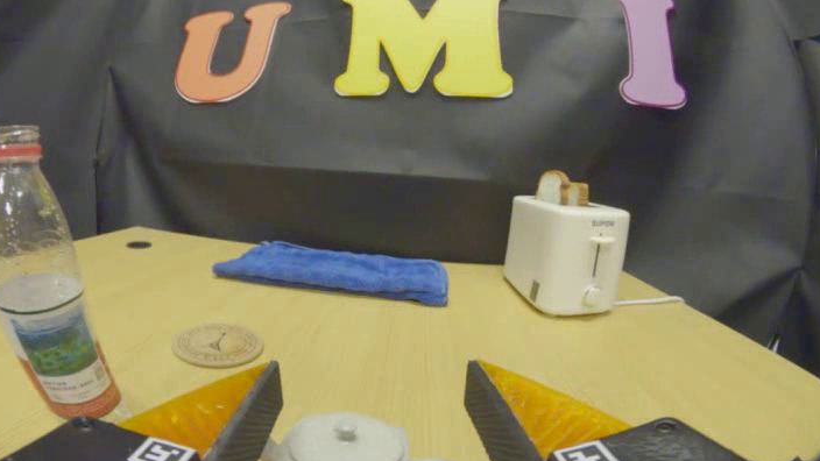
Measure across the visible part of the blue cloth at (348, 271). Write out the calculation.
Actual size ≈ 34.2 cm
Opposite edges: (238, 257), (447, 284)
Size in pixels = √((447 − 238)² + (284 − 257)²) = 211 px
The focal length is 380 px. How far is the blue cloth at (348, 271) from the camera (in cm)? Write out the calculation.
Distance = focal length × actual size ÷ size in pixels = 380 × 34.2 ÷ 211 = 61.6 cm
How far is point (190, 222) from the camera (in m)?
0.990
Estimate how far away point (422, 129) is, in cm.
76.0
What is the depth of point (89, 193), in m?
1.021
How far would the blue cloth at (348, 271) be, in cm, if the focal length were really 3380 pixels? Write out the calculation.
Distance = focal length × actual size ÷ size in pixels = 3380 × 34.2 ÷ 211 = 547.8 cm
